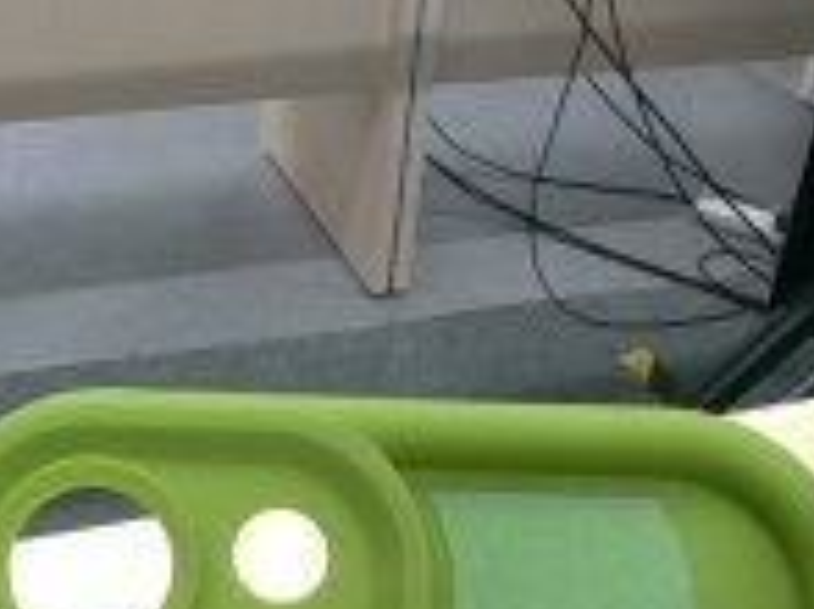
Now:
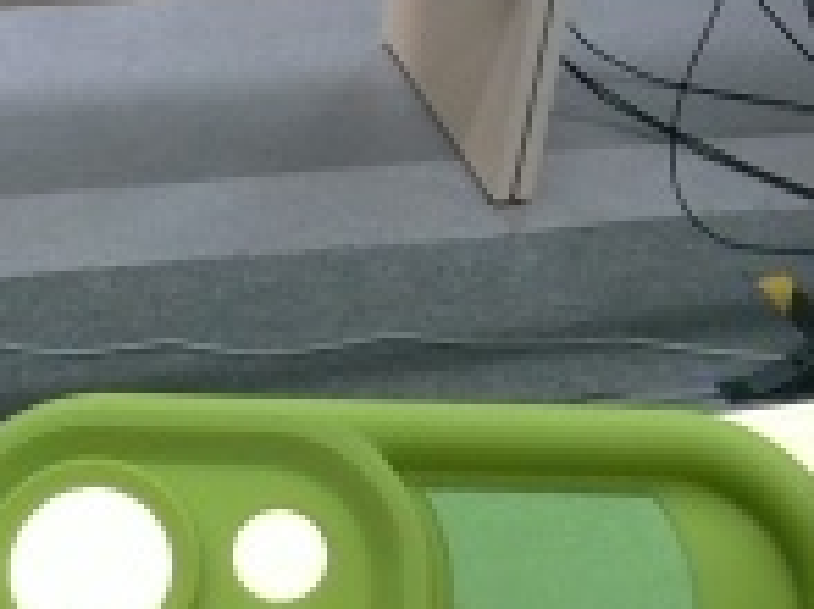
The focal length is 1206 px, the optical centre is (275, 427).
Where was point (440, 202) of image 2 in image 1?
[322, 296]
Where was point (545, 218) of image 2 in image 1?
[421, 307]
